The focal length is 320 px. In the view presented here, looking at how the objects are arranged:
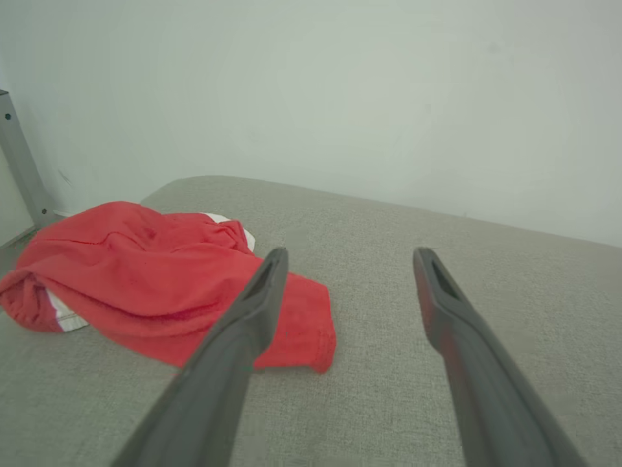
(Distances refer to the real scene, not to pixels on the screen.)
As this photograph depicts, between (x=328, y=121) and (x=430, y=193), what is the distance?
0.248 m

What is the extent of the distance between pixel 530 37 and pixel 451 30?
0.420 feet

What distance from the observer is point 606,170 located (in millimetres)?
533

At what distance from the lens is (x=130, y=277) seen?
0.256m

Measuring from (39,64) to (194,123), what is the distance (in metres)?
0.320

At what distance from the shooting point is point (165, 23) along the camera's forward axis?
1.810 ft

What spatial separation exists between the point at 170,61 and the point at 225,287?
0.526 metres

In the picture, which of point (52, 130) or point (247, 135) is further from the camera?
point (52, 130)

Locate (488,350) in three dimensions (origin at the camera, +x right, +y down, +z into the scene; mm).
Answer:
(38, 26, 66)

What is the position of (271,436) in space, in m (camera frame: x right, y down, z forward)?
(-0.025, 0.130, 0.209)

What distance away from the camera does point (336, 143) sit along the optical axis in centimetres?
60.6

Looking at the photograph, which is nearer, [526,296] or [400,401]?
[400,401]

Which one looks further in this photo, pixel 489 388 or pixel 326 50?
pixel 326 50

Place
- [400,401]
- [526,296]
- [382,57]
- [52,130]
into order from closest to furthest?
1. [400,401]
2. [526,296]
3. [382,57]
4. [52,130]

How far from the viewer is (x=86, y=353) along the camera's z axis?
24.9 cm

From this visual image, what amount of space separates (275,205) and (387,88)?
0.300 m

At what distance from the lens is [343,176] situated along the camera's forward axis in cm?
64.0

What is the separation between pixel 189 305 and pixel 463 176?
0.548 meters

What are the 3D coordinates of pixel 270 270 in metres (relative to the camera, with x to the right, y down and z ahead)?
(-0.012, 0.011, 0.098)

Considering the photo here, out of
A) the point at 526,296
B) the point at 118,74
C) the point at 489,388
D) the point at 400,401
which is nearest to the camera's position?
the point at 489,388

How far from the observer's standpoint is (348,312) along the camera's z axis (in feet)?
0.926

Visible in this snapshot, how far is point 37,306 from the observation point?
0.250 m

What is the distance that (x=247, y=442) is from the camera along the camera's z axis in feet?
0.677
